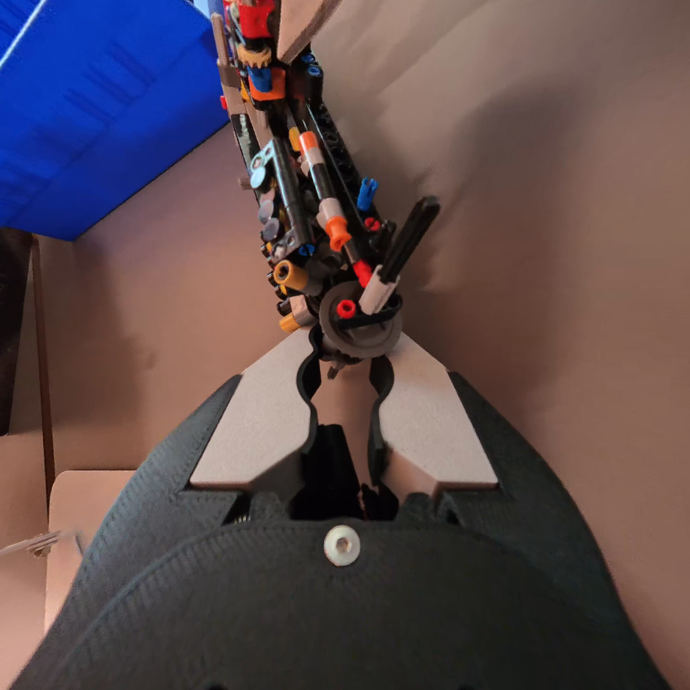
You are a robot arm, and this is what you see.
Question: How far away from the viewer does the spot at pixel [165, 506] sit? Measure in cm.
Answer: 5.8 cm

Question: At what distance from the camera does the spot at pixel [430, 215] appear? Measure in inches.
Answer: 2.5 in

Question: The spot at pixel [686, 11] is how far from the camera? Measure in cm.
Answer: 11.9 cm

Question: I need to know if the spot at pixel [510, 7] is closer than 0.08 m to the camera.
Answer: no

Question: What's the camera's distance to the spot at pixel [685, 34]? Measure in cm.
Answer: 11.9 cm

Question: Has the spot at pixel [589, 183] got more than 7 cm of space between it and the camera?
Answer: yes

